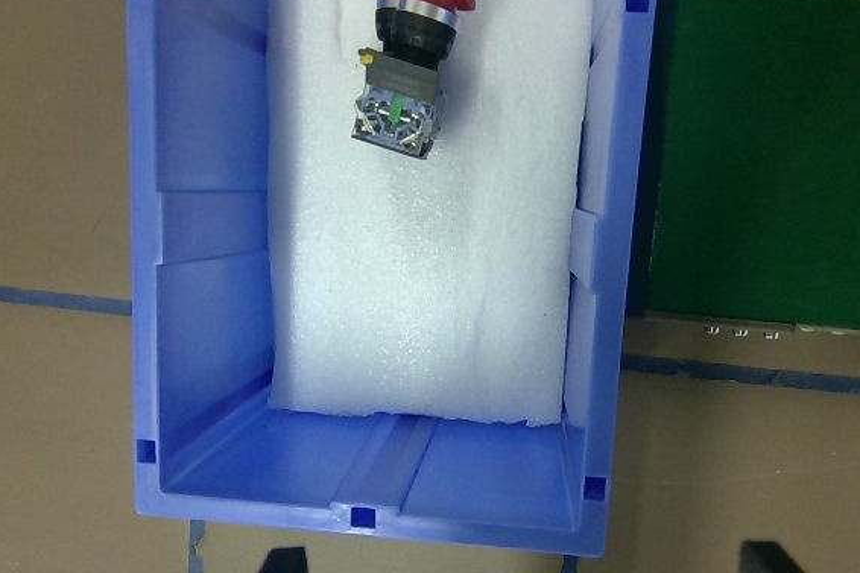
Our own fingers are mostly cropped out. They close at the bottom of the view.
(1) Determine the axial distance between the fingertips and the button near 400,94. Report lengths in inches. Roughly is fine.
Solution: 7 in
